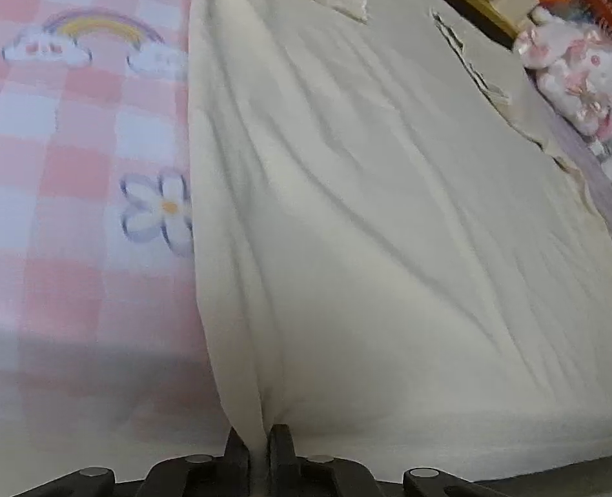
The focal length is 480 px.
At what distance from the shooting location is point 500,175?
0.382m

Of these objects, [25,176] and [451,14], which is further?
[451,14]

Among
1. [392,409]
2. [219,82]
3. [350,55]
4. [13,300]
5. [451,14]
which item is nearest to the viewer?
[13,300]

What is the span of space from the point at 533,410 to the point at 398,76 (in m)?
0.262

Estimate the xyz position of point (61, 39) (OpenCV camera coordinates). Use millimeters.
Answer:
(-112, -104, 193)

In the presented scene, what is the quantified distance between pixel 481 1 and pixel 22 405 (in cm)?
80.2

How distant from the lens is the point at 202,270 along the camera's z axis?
16.0 cm

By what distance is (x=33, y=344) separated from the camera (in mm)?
128

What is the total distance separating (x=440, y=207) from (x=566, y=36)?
609 millimetres

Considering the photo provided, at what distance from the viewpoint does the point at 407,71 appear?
38.0cm

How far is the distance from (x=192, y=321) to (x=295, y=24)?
246mm

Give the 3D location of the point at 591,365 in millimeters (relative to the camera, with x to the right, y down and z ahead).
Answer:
(228, 83, 325)

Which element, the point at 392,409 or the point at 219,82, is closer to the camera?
the point at 392,409

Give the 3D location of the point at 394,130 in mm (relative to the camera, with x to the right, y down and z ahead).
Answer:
(58, -77, 305)

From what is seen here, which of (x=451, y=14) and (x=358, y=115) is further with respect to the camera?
(x=451, y=14)

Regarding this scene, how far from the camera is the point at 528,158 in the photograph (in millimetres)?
457

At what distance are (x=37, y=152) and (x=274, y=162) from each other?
0.345 ft

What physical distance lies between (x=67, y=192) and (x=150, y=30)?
0.122 meters

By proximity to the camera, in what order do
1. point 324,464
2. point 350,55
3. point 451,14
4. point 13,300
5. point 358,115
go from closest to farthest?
point 324,464, point 13,300, point 358,115, point 350,55, point 451,14

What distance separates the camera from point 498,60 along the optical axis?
63.6 centimetres

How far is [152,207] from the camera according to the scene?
0.174 meters

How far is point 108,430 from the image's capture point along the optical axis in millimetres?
158

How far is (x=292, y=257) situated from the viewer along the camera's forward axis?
0.652ft
